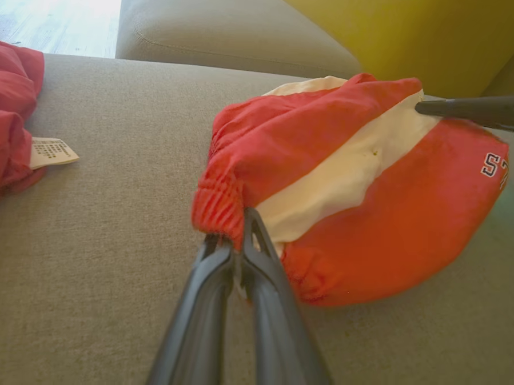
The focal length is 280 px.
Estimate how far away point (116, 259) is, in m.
0.148
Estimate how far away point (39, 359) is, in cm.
11.3
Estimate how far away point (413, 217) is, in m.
0.164
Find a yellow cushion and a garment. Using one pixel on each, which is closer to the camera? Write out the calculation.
Yellow cushion: pixel (434, 27), depth ≈ 59.1 cm
Garment: pixel (369, 178), depth ≈ 15.5 cm
Compare the depths: 15.5 < 59.1
Answer: garment
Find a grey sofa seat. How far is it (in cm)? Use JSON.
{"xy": [206, 20], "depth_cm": 59.9}
